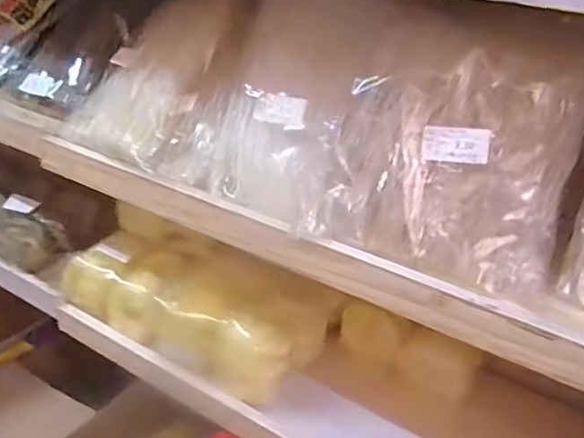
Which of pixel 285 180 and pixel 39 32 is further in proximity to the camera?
pixel 39 32

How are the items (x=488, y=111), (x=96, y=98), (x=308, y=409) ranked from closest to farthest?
1. (x=488, y=111)
2. (x=96, y=98)
3. (x=308, y=409)

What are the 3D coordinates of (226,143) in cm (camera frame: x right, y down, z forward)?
(-7.4, -8.5, 64.9)

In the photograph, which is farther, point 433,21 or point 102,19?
point 102,19

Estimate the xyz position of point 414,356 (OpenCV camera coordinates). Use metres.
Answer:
(0.168, 0.188, 0.805)

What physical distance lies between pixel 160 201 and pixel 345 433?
406 millimetres

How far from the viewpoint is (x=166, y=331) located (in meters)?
0.768

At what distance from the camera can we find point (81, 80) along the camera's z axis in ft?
2.588

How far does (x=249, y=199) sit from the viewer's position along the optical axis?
0.615m

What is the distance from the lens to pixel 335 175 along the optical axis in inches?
22.00

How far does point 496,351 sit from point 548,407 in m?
0.295

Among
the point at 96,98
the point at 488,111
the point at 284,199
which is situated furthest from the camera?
the point at 96,98

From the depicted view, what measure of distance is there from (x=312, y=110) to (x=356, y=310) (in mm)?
365

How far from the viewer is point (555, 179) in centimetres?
51.1

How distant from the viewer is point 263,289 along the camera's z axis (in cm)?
81.0

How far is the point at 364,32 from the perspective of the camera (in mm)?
567

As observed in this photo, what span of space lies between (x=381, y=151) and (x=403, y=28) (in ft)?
0.380

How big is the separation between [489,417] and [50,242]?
0.692 m

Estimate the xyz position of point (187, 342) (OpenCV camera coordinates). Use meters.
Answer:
(-0.135, 0.160, 0.756)

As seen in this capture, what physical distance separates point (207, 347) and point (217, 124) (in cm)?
28.1

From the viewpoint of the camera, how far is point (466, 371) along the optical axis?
78.0 centimetres

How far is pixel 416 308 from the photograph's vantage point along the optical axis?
52.9 centimetres
